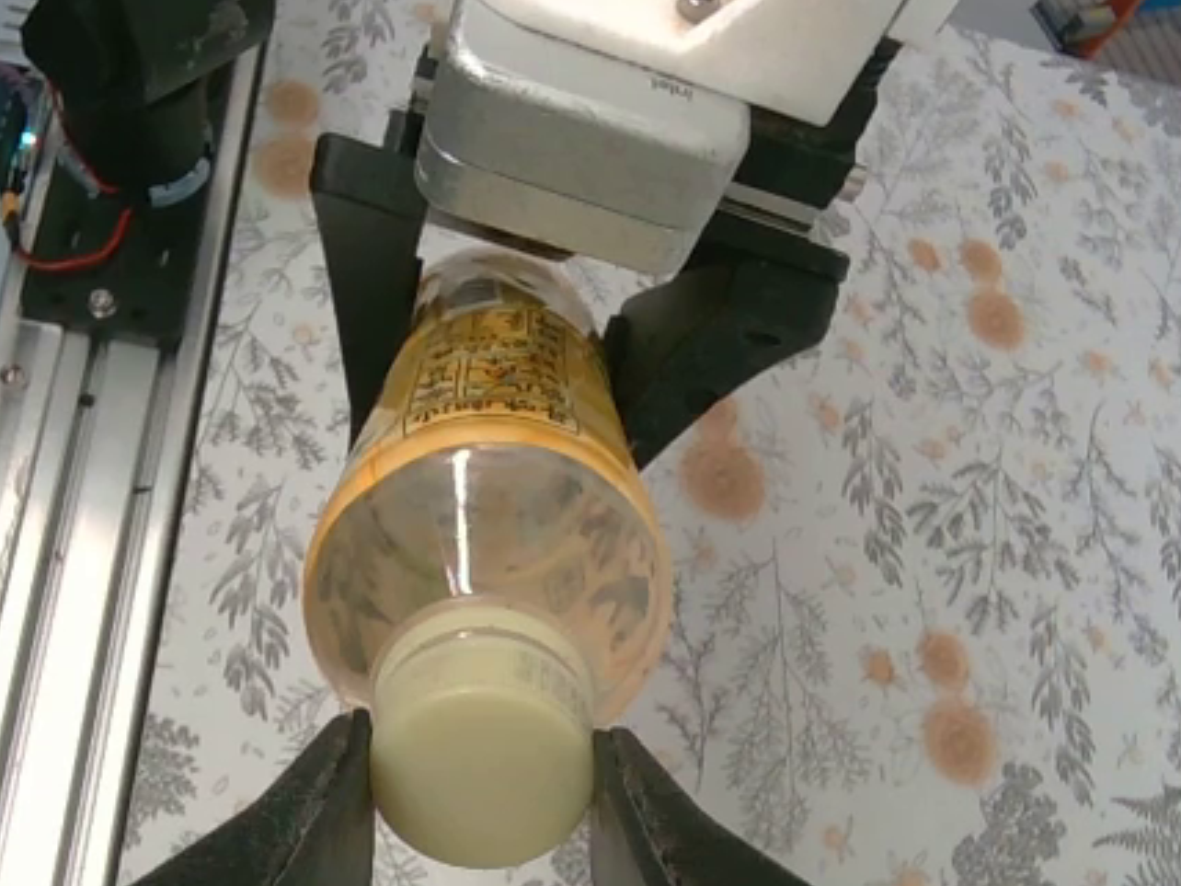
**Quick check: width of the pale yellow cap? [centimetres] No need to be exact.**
3

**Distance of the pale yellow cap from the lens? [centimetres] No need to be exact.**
13

